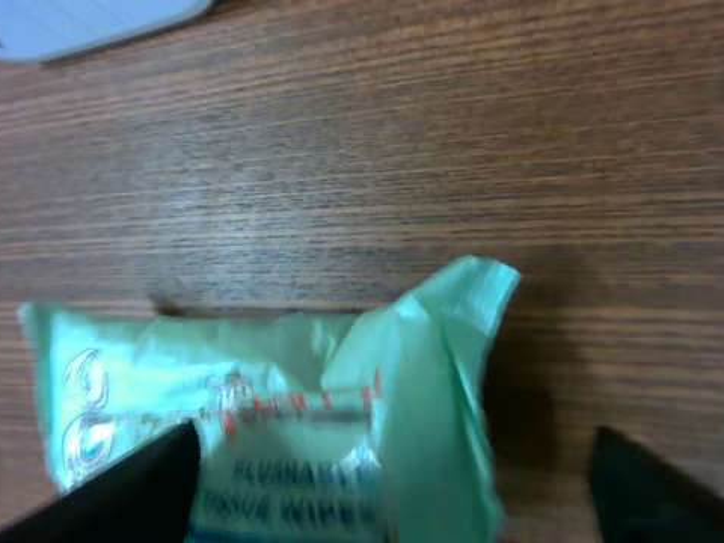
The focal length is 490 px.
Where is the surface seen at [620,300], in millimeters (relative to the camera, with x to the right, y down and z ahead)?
(56, 6, 102)

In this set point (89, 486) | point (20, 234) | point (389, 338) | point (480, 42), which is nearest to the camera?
point (89, 486)

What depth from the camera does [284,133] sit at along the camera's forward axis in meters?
0.130

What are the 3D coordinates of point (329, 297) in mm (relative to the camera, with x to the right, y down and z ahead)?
(-8, 7, 127)

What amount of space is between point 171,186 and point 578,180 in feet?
0.359

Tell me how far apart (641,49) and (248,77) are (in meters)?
0.096

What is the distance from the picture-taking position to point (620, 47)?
10.0 cm

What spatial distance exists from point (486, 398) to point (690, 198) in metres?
0.062

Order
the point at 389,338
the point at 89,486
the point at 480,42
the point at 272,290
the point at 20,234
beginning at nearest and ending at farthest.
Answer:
the point at 89,486 < the point at 389,338 < the point at 480,42 < the point at 272,290 < the point at 20,234

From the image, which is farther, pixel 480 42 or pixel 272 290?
pixel 272 290

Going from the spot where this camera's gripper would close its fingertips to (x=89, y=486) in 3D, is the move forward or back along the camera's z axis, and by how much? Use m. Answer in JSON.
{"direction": "back", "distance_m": 0.025}

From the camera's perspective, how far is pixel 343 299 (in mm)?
125

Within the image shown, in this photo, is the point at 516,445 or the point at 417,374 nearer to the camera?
the point at 417,374

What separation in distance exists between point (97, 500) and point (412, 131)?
9.4 centimetres

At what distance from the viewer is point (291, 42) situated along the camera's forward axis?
0.419 feet

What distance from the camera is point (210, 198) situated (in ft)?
0.455

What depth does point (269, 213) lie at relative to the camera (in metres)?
0.132

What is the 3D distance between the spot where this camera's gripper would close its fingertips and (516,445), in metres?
0.034

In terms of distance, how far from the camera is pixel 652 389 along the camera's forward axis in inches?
3.93

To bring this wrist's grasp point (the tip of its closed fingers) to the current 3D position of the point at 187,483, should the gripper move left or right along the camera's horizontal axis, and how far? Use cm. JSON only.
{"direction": "left", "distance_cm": 3.8}

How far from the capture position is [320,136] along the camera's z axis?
0.126 m

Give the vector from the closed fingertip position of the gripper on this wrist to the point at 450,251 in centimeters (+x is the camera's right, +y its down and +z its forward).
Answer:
(1.5, -4.0, 2.0)

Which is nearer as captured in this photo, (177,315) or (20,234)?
(177,315)

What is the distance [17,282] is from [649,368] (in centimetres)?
18.8

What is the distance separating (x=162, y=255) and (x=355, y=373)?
82 millimetres

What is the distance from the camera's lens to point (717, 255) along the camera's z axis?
9.5 cm

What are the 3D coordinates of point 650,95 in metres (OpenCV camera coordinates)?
(0.061, -0.037, 0.098)
